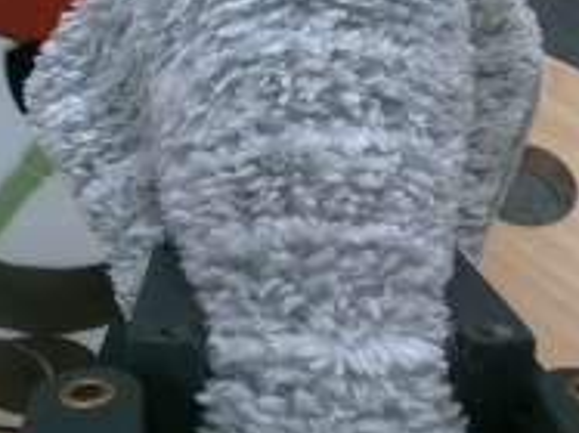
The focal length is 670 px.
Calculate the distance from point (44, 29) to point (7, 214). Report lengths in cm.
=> approximately 5.9 cm
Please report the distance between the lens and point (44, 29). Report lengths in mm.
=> approximately 163 mm
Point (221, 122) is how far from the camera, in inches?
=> approximately 3.2 in
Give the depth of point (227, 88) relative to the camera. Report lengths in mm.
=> approximately 82 mm
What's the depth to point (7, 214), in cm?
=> approximately 19.3 cm
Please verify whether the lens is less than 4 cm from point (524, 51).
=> nope
